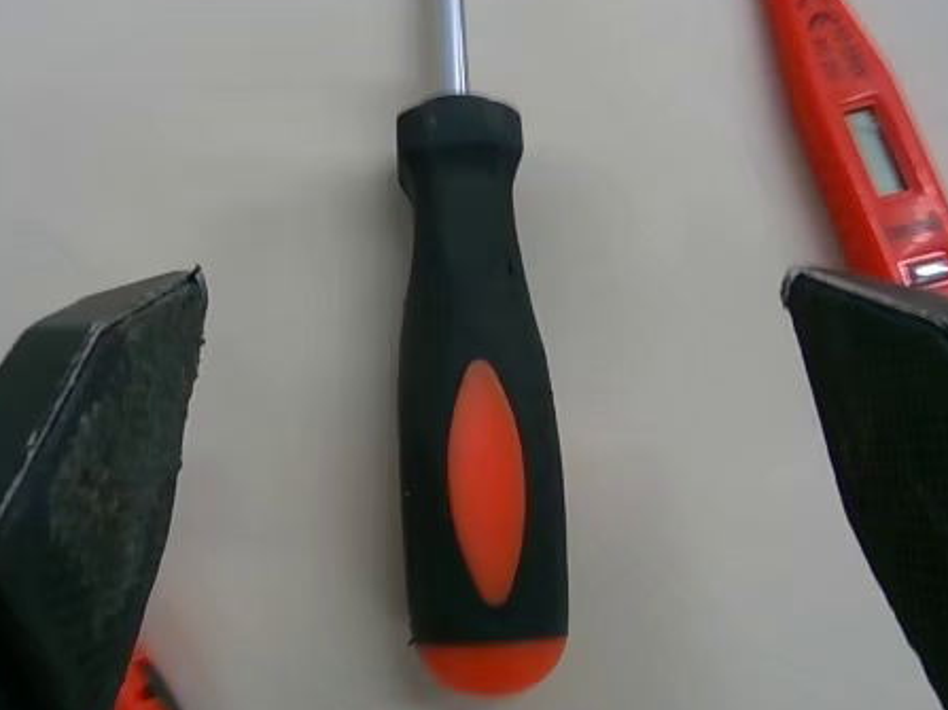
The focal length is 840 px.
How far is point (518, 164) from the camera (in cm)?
16.0
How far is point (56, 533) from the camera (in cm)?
6.1
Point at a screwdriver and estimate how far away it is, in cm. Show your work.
Location: (881, 187)
Endpoints: (789, 95), (879, 57)
Size in pixels = √((879 − 789)² + (95 − 57)²) = 98 px
Physical size ≈ 1.9 cm
Depth = focal length × physical size / size in pixels = 840 × 1.9 / 98 = 16.3 cm
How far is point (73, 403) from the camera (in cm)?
6.4
